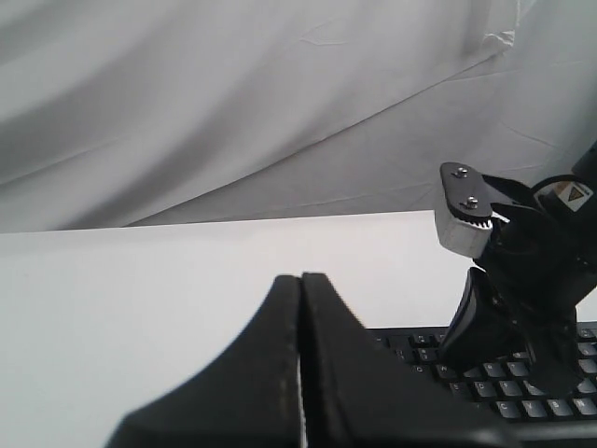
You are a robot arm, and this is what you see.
The distance separating the keyboard located at (546, 420) from the fingertips is 19.4 centimetres.
